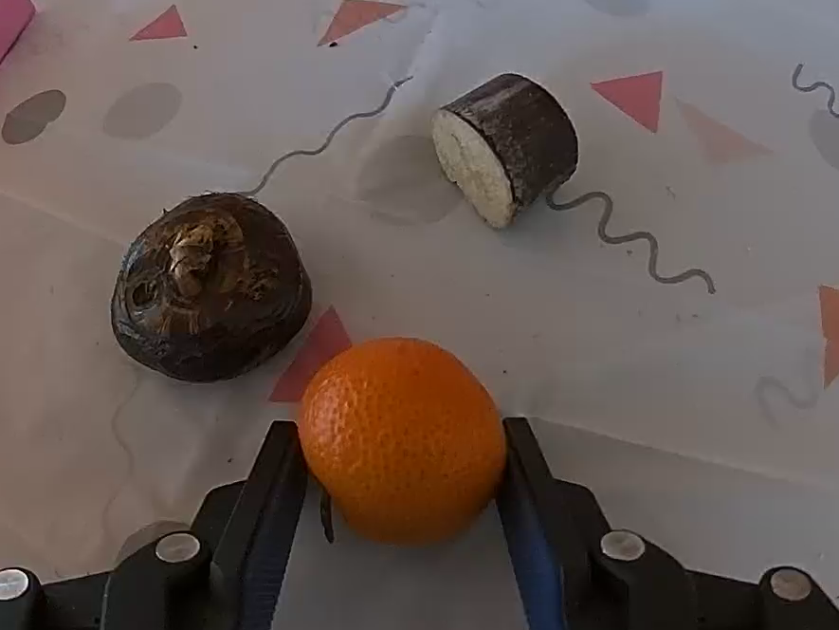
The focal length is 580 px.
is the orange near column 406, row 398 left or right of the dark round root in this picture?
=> right
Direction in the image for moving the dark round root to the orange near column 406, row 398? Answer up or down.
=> down
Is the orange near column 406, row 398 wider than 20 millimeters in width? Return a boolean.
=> true
